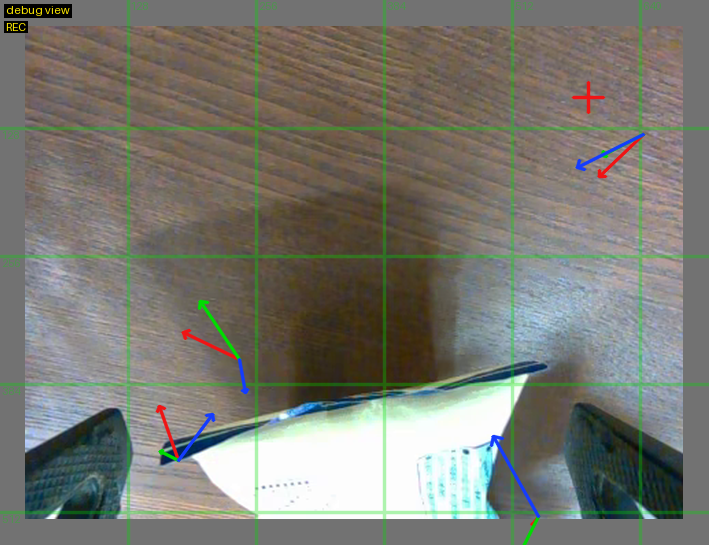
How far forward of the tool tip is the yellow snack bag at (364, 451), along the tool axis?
4.6 cm
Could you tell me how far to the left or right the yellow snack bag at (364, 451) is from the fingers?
Right 0.5 cm
